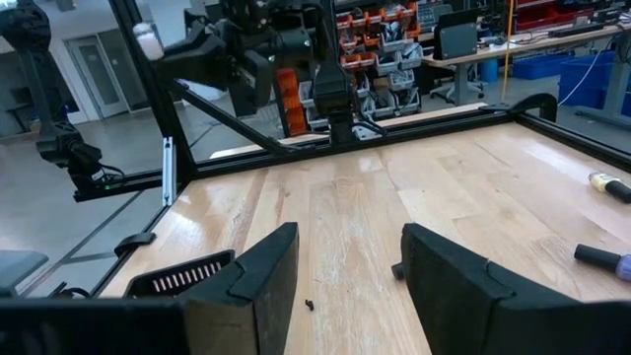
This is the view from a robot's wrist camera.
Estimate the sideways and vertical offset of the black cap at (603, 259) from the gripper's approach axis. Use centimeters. right 25.1 / down 11.6
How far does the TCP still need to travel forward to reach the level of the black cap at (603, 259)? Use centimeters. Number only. 15.0
